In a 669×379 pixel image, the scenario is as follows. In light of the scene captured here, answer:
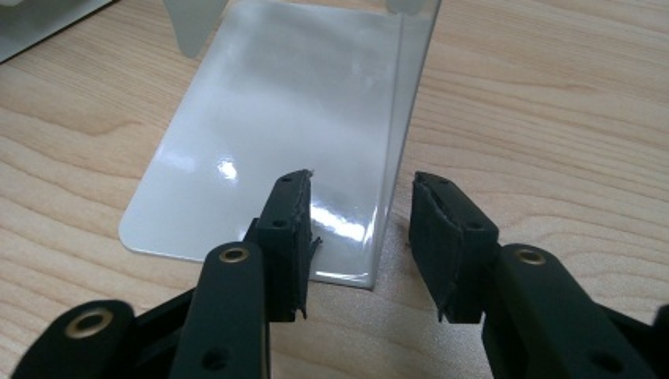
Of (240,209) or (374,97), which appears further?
(374,97)

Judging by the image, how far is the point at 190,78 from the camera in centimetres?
15.0

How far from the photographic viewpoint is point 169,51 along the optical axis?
16.0cm

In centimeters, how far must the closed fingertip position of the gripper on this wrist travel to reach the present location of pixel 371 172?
1.7

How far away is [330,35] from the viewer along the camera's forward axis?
0.530 ft

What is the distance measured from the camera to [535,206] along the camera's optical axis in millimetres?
116

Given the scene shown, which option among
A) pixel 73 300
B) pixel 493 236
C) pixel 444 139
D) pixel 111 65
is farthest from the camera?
pixel 111 65

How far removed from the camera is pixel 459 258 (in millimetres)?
68

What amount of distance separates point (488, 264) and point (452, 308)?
0.01 metres

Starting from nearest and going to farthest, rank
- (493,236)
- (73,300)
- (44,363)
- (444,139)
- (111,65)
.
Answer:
(44,363) < (493,236) < (73,300) < (444,139) < (111,65)

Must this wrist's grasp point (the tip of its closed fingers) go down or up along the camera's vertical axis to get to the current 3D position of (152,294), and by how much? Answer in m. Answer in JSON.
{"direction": "down", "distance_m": 0.025}

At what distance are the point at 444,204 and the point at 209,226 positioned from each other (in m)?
0.08

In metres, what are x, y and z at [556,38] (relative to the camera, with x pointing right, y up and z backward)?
(0.104, 0.070, -0.159)

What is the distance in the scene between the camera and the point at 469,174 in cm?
12.2

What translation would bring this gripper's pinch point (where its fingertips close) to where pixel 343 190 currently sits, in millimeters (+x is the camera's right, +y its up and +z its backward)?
(-6, 6, -7)

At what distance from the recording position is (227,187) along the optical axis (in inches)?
4.75

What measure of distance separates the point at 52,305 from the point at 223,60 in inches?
4.38

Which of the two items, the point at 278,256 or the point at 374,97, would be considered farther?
the point at 374,97

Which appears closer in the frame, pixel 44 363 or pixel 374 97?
pixel 44 363

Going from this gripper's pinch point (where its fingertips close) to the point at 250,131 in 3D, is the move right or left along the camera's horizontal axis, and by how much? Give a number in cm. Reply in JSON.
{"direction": "left", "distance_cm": 4.1}

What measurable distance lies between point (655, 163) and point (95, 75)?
0.23m

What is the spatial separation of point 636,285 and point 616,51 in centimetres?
11.1

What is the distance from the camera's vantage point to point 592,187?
11.9 centimetres

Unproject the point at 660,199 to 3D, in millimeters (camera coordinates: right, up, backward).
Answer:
(111, -4, -116)

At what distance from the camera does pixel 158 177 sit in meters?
0.12

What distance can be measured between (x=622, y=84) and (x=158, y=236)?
0.19 metres

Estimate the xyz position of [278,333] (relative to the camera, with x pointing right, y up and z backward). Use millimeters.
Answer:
(-16, -41, -97)
